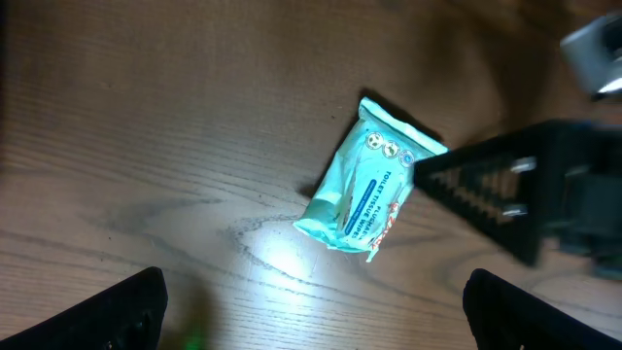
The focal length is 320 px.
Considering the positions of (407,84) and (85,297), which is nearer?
(407,84)

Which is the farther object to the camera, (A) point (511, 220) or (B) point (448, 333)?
(B) point (448, 333)

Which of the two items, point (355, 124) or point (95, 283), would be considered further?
point (95, 283)

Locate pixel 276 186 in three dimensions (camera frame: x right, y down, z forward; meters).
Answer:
(-0.033, 0.009, 0.281)

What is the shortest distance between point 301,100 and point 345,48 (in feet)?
0.180

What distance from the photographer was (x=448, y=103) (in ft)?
0.893

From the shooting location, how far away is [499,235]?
0.145m

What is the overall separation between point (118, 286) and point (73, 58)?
24.6 centimetres

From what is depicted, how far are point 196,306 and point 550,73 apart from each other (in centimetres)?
38.9

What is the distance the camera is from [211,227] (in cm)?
28.7

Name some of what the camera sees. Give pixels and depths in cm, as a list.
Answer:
- small teal snack packet [367, 177]: 24.8 cm

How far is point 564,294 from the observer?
1.086 feet

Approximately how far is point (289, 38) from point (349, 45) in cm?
4.9

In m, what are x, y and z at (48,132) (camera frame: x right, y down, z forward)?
(-0.218, -0.035, 0.257)

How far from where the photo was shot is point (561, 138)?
12.8 cm

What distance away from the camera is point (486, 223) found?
0.151 m

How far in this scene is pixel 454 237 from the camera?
306 millimetres

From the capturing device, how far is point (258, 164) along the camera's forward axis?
275mm
